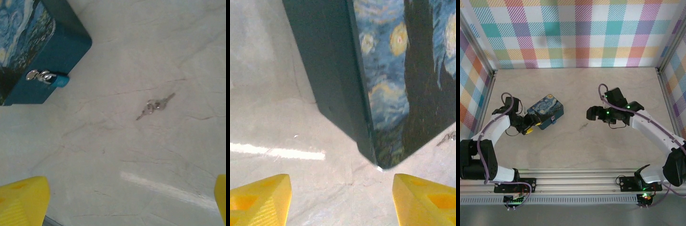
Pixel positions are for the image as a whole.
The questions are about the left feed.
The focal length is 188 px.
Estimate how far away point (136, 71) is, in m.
0.260
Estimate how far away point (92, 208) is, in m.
0.311
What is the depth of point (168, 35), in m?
0.235
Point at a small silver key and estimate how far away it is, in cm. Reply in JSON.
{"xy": [156, 105], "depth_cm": 24.9}
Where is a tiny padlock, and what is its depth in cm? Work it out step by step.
Location: (49, 78)
Endpoints: (27, 73), (67, 82)
Size in the image = sqrt((67 - 27)^2 + (82 - 73)^2) = 41 px
Actual size: about 6.7 cm
Depth = focal length * actual size / size in the image = 188 * 6.7 / 41 = 30.7 cm
